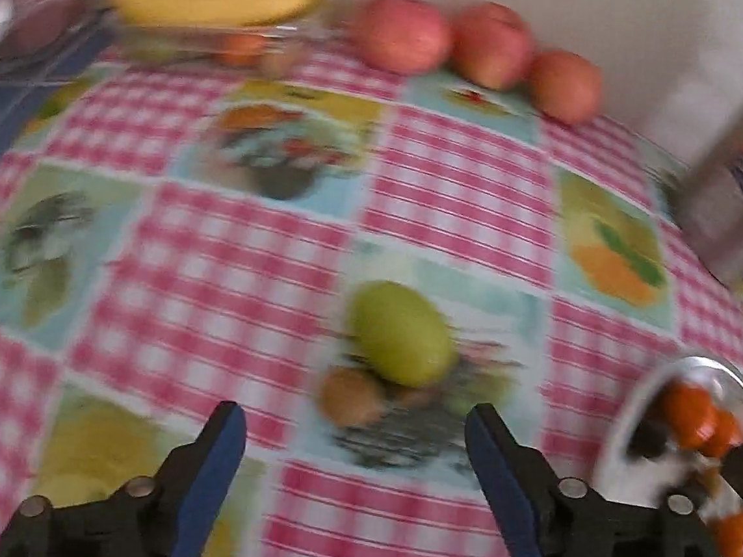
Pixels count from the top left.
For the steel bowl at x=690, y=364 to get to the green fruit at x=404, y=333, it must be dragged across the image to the left.
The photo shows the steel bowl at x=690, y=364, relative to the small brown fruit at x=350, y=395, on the right.
